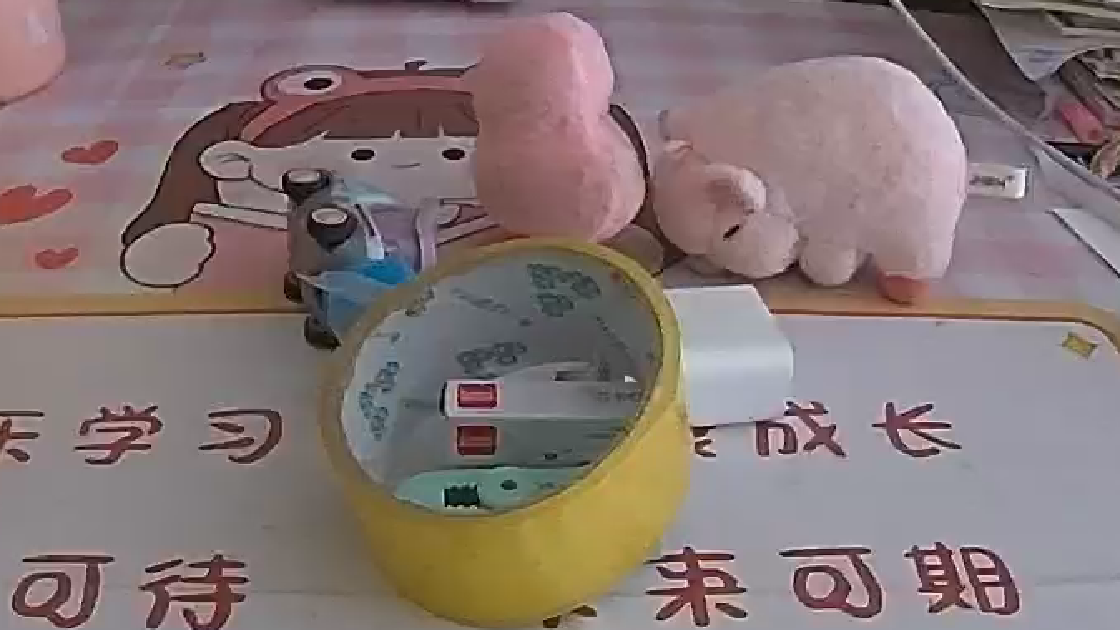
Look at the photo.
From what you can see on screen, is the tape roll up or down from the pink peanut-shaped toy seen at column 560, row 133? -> Down.
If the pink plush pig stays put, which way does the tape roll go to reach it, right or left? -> Right.
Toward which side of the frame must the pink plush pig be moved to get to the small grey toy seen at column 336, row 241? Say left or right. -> Left.
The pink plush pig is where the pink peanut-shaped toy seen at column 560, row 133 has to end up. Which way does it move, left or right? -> Right.
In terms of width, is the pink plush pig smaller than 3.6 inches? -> Yes.
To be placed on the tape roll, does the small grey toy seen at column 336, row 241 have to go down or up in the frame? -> Down.
